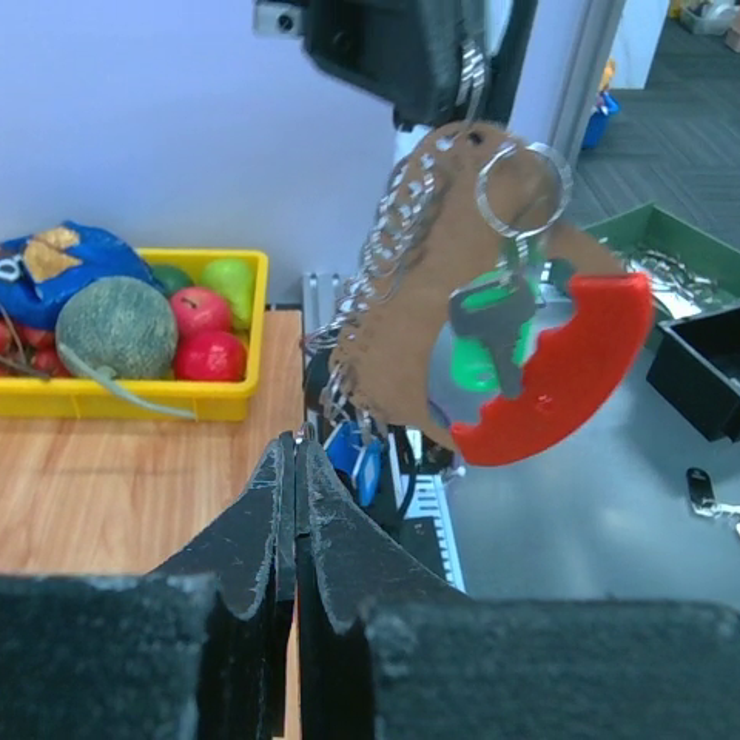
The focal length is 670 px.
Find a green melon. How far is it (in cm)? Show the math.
Pixel: (117, 330)
Endpoints: (56, 328), (176, 328)
Span in the image = 176 − 56 = 120 px
True span ≈ 11.7 cm
Depth = focal length × true span / span in the image = 670 × 11.7 / 120 = 65.3 cm
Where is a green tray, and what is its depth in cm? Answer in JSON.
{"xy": [645, 230], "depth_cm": 92.8}
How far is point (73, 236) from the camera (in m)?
0.756
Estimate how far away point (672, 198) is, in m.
2.765
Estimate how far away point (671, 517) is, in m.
0.621
